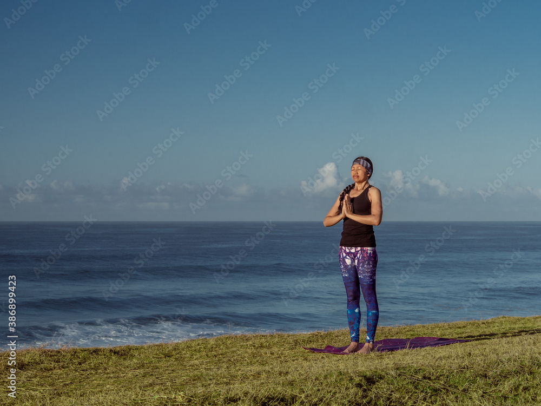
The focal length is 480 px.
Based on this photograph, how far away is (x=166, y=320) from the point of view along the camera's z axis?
83.1 feet

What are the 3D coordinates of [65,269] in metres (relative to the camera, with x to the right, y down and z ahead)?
(-22.27, 7.19, 52.03)

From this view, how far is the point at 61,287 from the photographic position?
38906mm

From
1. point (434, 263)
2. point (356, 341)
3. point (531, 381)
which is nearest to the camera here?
point (531, 381)

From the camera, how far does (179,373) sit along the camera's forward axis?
18.8 ft

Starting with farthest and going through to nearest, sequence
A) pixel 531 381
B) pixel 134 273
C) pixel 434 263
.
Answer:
pixel 434 263, pixel 134 273, pixel 531 381

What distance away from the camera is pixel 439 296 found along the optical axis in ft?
113

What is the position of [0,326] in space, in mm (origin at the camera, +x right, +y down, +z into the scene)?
(-13198, 6037, 23422)

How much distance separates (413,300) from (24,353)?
2914 cm

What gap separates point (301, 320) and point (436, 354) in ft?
64.4

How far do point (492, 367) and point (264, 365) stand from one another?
8.81 feet

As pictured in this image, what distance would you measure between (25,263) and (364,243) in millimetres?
59308

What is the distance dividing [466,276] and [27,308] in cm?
3879

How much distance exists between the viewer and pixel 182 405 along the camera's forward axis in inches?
157

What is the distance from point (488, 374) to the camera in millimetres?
4914

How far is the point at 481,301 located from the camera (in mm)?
32781

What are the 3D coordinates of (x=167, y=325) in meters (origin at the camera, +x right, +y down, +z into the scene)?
(-5.13, 6.10, 23.88)

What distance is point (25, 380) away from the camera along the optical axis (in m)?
5.53

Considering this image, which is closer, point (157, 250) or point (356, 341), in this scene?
point (356, 341)

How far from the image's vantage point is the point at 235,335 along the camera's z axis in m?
8.83

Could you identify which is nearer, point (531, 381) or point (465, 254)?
point (531, 381)

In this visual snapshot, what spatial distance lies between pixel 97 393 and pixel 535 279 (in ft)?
155

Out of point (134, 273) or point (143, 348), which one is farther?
point (134, 273)
